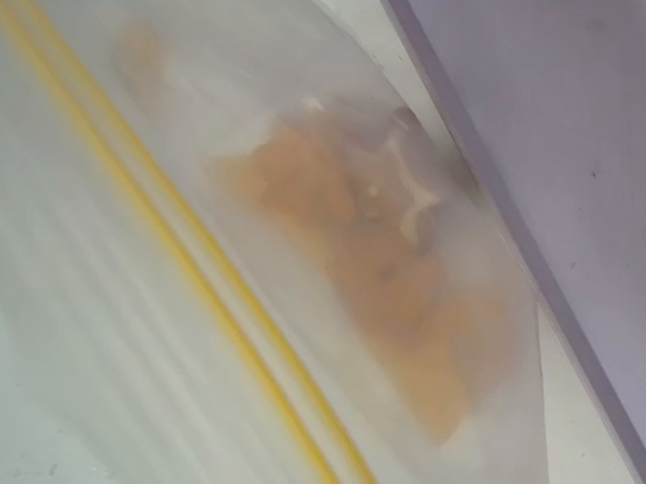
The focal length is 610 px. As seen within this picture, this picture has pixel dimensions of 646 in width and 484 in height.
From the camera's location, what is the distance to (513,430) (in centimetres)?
24.0

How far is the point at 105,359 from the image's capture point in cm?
27.6

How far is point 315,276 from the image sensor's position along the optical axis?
26.1 centimetres

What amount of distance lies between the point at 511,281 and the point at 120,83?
0.17m

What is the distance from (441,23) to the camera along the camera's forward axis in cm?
25.9

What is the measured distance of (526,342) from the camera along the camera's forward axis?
0.24m

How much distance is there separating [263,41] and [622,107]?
15.4cm

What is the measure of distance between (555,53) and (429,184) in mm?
77

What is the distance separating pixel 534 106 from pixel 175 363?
0.17 m

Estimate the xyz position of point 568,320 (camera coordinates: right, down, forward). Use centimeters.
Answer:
(10.0, 3.1, 23.8)

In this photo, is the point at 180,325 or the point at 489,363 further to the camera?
the point at 180,325

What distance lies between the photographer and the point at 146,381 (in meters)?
0.27

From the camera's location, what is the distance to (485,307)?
246 millimetres

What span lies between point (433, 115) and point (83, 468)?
0.18 metres

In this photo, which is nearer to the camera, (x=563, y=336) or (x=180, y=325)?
(x=563, y=336)

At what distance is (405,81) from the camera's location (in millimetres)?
261

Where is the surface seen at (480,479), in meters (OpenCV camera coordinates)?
(0.062, 0.089, 0.241)

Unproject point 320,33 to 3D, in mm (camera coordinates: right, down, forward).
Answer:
(1, -82, 269)

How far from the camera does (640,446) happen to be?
0.23 meters

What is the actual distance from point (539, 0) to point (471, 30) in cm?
3.3
